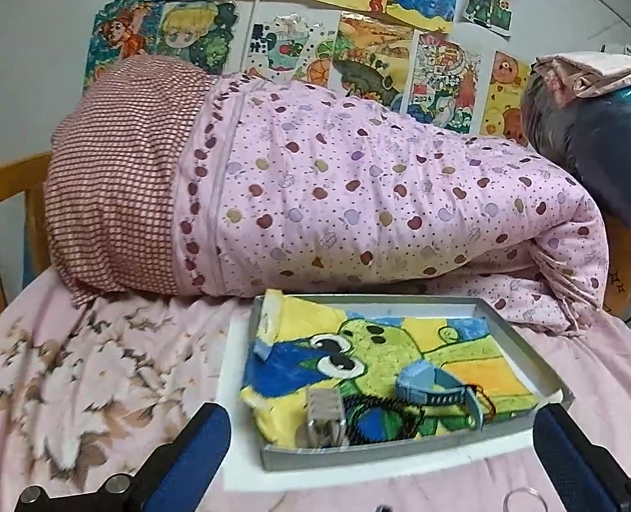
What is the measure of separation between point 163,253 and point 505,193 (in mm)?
465

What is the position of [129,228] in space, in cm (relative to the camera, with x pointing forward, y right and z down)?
(43.6, -24.8, -4.3)

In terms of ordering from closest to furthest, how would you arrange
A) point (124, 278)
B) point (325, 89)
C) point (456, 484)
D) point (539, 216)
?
point (456, 484), point (539, 216), point (124, 278), point (325, 89)

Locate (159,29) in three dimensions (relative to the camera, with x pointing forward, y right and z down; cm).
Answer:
(90.3, -51.8, -71.8)

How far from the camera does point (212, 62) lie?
3.221 ft

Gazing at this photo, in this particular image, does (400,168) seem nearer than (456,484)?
No

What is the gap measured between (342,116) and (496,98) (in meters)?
0.964

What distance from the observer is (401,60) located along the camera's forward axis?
3.522 ft

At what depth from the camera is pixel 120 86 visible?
1.645 ft

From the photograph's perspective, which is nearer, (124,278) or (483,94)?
(124,278)

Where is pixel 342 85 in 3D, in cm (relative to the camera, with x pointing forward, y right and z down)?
(108.2, 6.8, -55.3)

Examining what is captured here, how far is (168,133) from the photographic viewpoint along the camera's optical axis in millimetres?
460

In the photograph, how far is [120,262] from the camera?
1.519ft

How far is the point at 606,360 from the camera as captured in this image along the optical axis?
1.311ft

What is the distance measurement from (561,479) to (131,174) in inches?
20.28

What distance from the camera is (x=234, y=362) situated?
40.3 centimetres

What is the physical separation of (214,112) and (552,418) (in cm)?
53.4

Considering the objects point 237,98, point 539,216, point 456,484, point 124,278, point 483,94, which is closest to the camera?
point 456,484

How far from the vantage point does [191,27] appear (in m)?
0.924

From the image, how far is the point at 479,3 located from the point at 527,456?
141.9 centimetres

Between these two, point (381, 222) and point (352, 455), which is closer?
point (352, 455)

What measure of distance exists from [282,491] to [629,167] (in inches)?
27.45

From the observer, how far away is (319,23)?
989 mm
